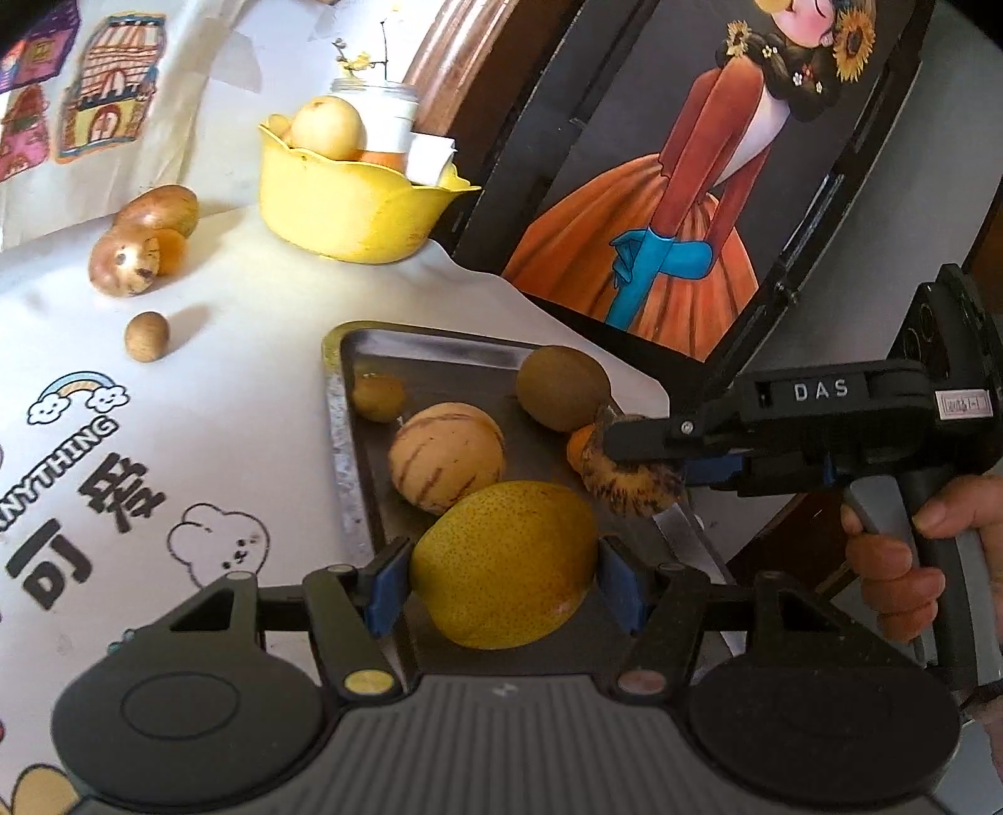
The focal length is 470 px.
Which is closest to the camera between the brown kiwi at [563, 387] and the pale striped fruit at [447, 464]?

the pale striped fruit

Could you check which is nearer to the camera, the framed painting at [677, 175] or the small orange at [170, 251]?

the small orange

Order the yellow bowl at [351, 207] and the metal tray at [342, 451] by distance to the camera: which is closest?

the metal tray

For this image, determine the depth of the small brown fruit at [378, 397]. Measure in mm.

roughly 232 millimeters

